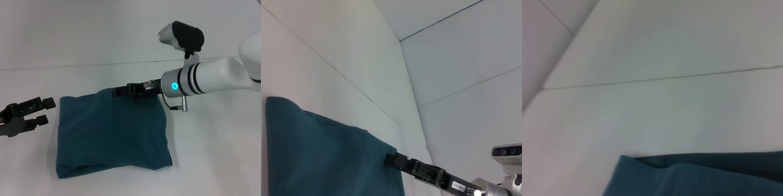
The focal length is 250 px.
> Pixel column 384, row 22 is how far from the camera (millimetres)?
1084 mm
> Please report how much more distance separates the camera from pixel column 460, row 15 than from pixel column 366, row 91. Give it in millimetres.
531 mm
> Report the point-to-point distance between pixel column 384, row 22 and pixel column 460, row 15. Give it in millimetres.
339 mm
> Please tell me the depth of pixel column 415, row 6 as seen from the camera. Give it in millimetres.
1076 mm
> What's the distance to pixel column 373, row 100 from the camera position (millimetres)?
608 mm
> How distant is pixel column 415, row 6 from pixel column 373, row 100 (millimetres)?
636 mm
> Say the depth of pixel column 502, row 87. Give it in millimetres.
919 mm
